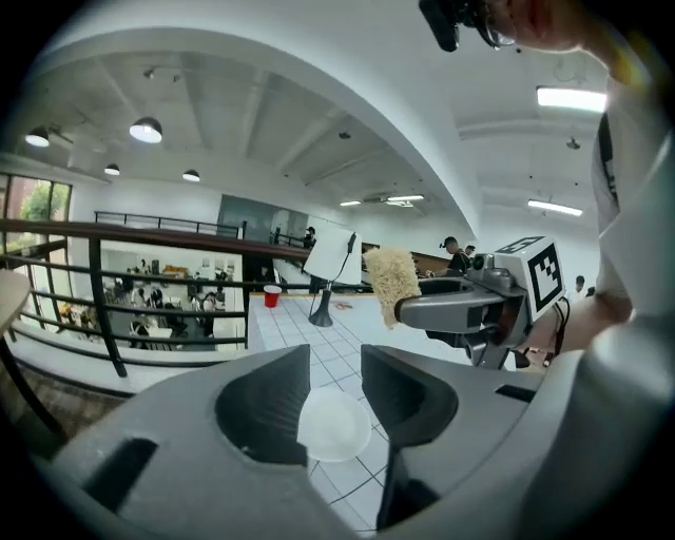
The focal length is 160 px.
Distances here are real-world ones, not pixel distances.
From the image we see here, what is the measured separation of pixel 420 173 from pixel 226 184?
20.544ft

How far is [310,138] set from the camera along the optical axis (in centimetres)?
338.7

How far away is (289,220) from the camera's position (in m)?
6.57

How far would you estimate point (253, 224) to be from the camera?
5.94 m

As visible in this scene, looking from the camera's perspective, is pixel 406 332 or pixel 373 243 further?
pixel 373 243

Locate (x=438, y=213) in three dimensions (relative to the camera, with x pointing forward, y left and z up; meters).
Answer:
(5.145, -3.676, 2.044)

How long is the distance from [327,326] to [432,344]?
1.504 feet

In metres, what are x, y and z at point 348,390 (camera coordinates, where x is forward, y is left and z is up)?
(0.316, -0.024, -0.283)

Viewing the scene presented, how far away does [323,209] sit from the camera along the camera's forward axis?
709.5 cm

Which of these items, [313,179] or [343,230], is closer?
[343,230]

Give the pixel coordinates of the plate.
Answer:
(334, 425)

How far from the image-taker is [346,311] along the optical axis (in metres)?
0.79

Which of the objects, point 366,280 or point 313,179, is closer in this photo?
point 366,280

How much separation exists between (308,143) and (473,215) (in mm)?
4566

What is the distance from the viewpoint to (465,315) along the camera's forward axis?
109mm

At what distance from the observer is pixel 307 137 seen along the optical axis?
3.36 m

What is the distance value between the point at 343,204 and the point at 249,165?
4.18 meters

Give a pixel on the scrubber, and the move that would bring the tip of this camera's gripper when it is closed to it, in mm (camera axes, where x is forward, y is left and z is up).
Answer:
[392,284], offset (35, -43, 39)

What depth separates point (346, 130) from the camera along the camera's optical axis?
2892 mm
